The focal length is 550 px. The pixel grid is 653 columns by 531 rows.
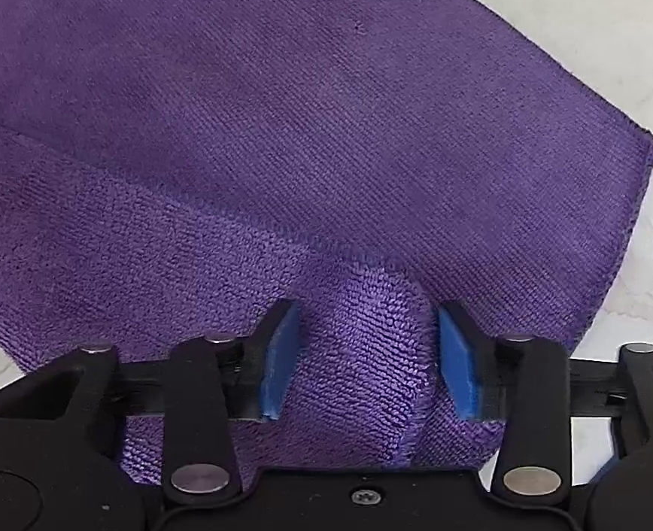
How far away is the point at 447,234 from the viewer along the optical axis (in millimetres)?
184

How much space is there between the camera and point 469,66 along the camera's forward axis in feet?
0.654

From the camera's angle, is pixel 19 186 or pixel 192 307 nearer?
pixel 192 307

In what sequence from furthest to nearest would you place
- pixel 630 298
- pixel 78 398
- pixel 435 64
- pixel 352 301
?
pixel 435 64
pixel 630 298
pixel 352 301
pixel 78 398

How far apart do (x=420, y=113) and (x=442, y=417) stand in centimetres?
10.8

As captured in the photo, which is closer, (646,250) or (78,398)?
(78,398)

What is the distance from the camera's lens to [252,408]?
97 millimetres

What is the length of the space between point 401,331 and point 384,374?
0.040ft

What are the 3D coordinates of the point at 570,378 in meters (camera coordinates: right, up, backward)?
(0.039, -0.019, -0.084)

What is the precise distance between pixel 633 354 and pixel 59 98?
224 mm

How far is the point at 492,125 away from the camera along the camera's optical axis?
0.631 feet

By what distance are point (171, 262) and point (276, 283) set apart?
0.124ft

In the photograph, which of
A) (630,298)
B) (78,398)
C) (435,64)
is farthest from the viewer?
(435,64)

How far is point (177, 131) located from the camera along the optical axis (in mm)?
202

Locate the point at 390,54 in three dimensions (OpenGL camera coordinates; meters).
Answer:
(0.024, 0.080, -0.203)

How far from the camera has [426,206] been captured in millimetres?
187

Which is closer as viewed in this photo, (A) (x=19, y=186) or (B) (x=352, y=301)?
(B) (x=352, y=301)

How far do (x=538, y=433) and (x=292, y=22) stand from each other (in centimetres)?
19.1

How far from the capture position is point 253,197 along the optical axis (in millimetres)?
193

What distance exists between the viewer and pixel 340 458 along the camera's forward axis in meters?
0.143

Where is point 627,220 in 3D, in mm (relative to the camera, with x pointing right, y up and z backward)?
(105, 13, -177)

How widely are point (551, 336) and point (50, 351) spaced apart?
6.09 inches

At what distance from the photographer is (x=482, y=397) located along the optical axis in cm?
10.1
